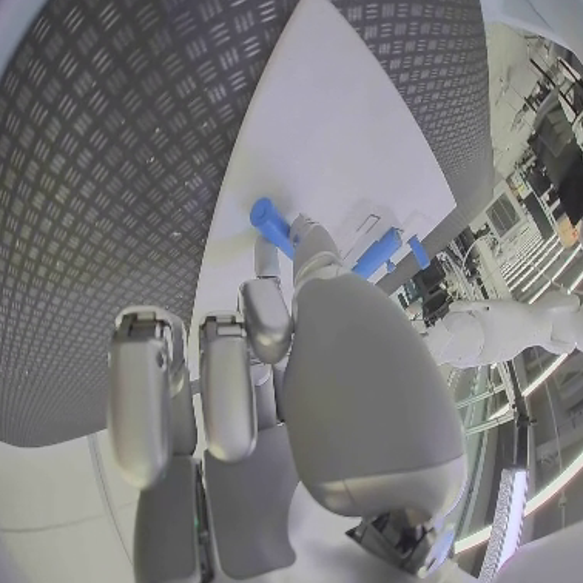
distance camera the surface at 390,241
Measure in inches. About 7.3in.
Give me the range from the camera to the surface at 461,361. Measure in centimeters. About 30.9cm.
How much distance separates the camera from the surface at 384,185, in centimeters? About 15.7cm.
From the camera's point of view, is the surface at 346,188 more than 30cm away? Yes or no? No.
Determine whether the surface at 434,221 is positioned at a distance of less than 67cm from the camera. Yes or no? Yes.
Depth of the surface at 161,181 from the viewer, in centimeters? About 8.2cm.
